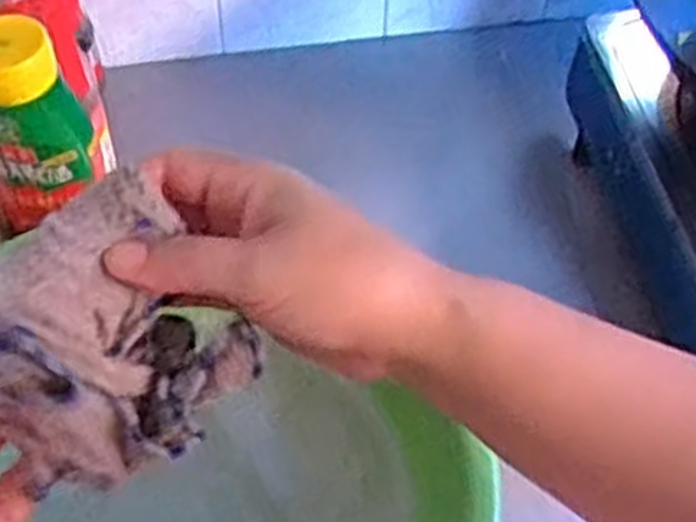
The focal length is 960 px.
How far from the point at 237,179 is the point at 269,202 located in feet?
0.053

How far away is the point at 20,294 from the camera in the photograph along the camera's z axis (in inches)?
12.93

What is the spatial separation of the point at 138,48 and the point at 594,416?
0.598m

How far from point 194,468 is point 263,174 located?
25.2 centimetres

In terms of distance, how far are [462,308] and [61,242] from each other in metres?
0.141

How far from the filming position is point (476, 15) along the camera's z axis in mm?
865

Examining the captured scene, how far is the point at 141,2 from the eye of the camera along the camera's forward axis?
2.599ft

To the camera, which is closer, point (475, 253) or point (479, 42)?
point (475, 253)

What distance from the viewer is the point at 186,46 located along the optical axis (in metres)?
0.829

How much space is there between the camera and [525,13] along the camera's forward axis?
0.861 m

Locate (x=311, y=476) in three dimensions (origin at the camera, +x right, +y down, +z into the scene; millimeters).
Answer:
(-21, 122, 545)

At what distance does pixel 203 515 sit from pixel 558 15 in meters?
0.547

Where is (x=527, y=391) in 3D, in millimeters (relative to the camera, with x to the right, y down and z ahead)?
(61, 45, 337)

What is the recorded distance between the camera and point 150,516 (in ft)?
1.755

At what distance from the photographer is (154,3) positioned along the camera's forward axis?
79.6 centimetres

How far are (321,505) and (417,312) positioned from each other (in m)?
0.237

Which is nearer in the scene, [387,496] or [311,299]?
[311,299]

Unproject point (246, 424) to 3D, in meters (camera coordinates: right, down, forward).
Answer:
(-0.060, 0.096, 0.561)

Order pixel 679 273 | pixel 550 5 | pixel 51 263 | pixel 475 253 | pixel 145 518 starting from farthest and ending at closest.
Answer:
pixel 550 5 > pixel 475 253 > pixel 679 273 > pixel 145 518 > pixel 51 263

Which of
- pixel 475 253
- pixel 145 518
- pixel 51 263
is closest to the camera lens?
pixel 51 263

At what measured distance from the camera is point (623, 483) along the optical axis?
339 mm

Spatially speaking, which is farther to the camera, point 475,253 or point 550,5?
point 550,5

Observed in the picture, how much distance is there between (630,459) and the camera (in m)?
0.335
